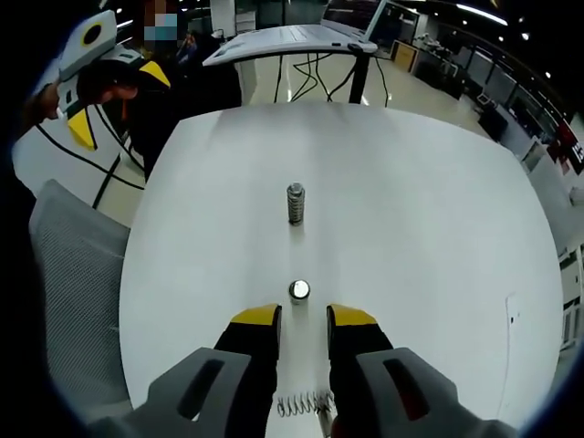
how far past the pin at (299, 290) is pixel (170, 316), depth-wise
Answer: Looks like 1.3 inches.
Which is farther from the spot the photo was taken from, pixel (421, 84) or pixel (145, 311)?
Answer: It's pixel (421, 84).
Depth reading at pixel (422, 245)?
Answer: Estimated at 7.8 inches.
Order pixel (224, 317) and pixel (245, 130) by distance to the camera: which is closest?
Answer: Pixel (224, 317), by the look of it.
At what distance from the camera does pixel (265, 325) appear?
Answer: Close to 3.5 inches.
